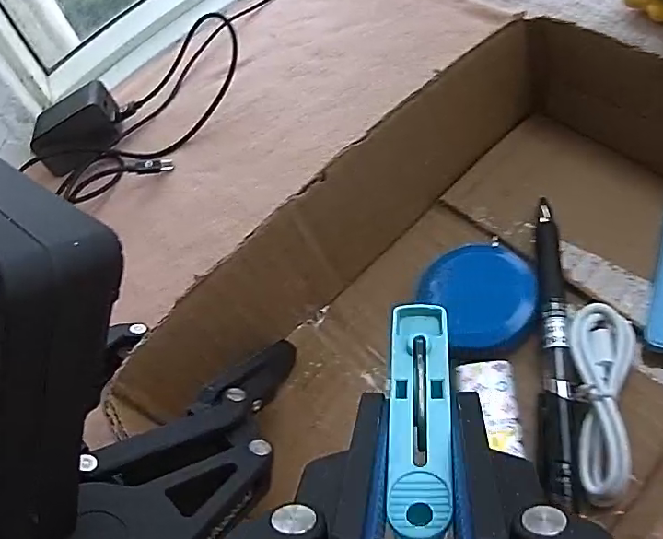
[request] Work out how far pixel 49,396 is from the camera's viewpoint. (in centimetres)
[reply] Approx. 10.6 centimetres
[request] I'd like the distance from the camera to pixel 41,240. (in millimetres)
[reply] Approx. 102 millimetres
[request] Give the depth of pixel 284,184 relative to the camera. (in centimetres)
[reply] Approx. 32.0 centimetres
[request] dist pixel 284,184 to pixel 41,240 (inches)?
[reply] Approx. 8.8 inches
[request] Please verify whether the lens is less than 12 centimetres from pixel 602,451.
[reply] No
